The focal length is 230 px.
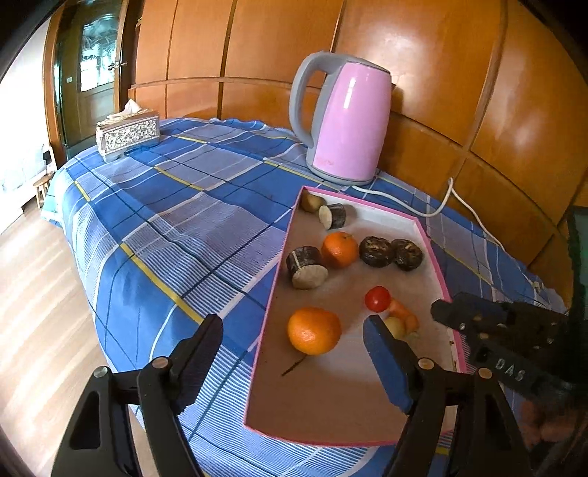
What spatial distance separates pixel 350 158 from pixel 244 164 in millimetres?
199

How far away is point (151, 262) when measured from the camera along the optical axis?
0.684 feet

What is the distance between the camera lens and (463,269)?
30.0 cm

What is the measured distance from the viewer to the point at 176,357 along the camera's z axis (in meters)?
0.07

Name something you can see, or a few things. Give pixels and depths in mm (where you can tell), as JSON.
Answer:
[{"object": "pink electric kettle", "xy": [345, 121], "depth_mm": 322}, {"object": "small brown fruit", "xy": [312, 202], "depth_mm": 299}, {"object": "patterned tissue box", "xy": [128, 134], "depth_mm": 376}, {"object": "pink-rimmed tray", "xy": [273, 279]}]

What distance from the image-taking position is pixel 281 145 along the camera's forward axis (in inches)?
19.88

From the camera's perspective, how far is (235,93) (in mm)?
589

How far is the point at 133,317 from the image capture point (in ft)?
0.58

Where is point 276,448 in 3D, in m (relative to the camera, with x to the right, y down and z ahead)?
(-0.012, 0.150, 0.127)

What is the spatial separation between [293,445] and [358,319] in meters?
0.13

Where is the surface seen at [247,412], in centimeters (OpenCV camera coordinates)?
(-2.6, 9.4, 11.0)

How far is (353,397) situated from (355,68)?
1.410 ft

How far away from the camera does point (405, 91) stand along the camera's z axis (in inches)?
14.63

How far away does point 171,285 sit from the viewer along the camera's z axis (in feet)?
0.64

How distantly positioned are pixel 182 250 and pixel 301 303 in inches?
5.50

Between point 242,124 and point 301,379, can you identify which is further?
point 242,124

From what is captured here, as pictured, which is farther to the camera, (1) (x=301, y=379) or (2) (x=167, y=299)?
(2) (x=167, y=299)

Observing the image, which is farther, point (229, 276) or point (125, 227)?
point (125, 227)
